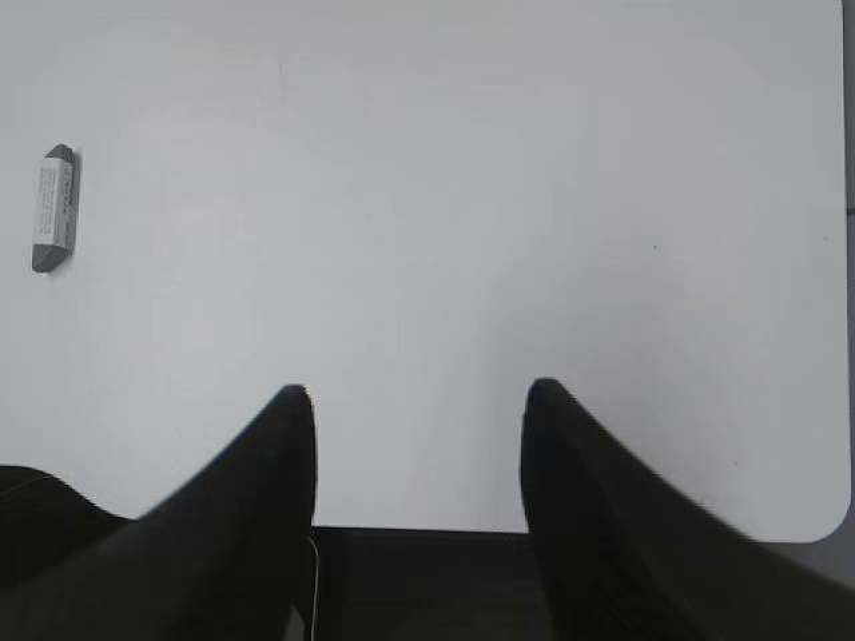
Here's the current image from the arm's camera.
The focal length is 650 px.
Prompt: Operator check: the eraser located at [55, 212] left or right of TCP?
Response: Left

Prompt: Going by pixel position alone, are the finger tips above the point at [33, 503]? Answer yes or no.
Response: Yes

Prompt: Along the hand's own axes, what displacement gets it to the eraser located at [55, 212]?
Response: Left: 17.8 centimetres, down: 2.4 centimetres, forward: 21.9 centimetres

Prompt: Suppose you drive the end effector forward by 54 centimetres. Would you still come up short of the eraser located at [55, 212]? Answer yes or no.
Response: No

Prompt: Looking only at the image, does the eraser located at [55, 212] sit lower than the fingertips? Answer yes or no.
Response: No

